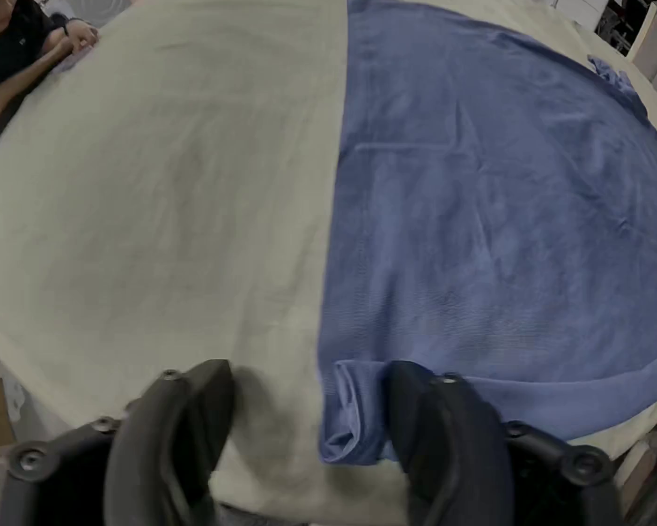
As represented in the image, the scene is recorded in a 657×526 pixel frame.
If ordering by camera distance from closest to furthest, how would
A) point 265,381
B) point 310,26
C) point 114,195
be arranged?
point 265,381 → point 114,195 → point 310,26

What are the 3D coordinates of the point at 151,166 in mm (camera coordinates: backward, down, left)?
(-148, -65, 121)

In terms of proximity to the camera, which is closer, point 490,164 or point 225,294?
point 225,294

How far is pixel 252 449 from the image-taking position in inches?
4.30

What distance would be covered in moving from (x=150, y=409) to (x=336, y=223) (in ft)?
0.383

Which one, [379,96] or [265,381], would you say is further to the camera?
[379,96]

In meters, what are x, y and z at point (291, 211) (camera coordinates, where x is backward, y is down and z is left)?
(-0.137, -0.027, 0.020)

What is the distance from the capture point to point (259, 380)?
118 millimetres

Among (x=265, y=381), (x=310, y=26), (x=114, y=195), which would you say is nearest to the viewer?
(x=265, y=381)

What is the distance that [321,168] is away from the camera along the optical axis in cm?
14.5

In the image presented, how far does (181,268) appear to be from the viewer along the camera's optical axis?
128 mm

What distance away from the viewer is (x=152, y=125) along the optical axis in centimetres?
16.1

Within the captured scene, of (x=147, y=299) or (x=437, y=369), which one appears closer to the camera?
(x=147, y=299)

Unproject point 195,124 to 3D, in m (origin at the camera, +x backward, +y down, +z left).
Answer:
(-0.158, -0.098, 0.094)

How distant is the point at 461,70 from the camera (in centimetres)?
17.8

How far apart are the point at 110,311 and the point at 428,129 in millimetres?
229

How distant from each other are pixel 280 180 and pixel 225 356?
9.8 cm

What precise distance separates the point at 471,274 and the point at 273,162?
14.2 cm

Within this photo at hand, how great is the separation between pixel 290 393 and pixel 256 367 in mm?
20

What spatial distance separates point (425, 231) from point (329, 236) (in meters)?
0.053

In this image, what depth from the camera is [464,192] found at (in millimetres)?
140

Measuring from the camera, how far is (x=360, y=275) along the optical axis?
0.132 m

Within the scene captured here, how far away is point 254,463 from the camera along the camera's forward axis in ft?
0.352
